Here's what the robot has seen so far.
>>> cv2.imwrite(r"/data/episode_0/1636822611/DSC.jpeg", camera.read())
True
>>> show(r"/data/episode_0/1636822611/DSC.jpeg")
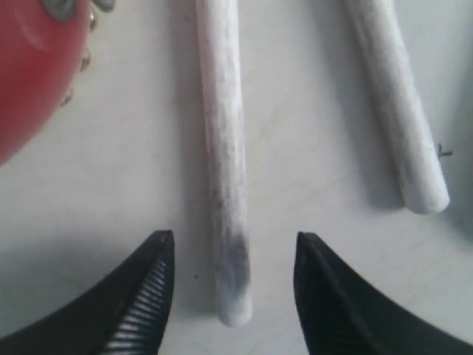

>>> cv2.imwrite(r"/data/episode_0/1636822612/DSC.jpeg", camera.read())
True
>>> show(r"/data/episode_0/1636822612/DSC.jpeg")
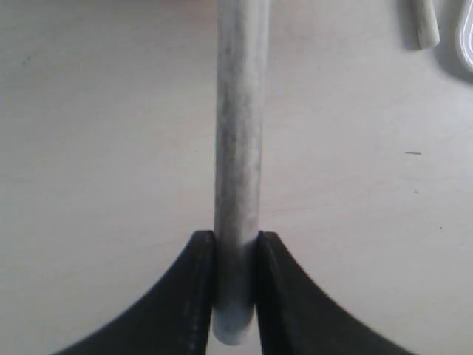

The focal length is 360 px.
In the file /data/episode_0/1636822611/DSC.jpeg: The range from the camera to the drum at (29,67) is 3.1 inches.
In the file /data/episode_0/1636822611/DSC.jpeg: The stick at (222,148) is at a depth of 5.3 inches.
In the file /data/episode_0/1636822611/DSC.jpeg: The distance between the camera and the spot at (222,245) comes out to 5.6 inches.
